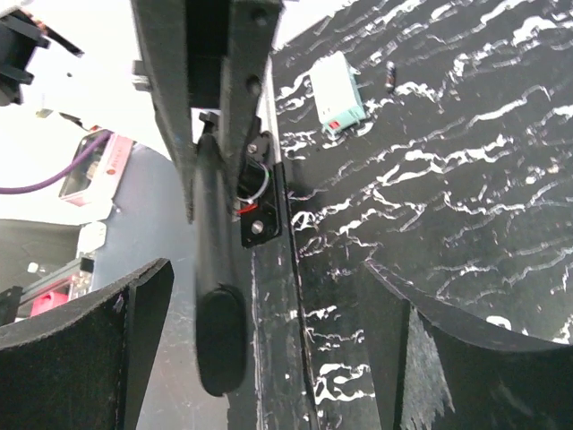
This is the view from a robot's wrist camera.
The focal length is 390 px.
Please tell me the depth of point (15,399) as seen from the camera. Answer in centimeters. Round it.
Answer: I'd say 6 cm.
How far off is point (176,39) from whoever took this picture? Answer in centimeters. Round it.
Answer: 17 cm.
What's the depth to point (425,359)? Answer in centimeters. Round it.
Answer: Looks like 8 cm.
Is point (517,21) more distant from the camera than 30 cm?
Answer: Yes
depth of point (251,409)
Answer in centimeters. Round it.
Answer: 47 cm, roughly.
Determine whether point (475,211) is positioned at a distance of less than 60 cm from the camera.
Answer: Yes
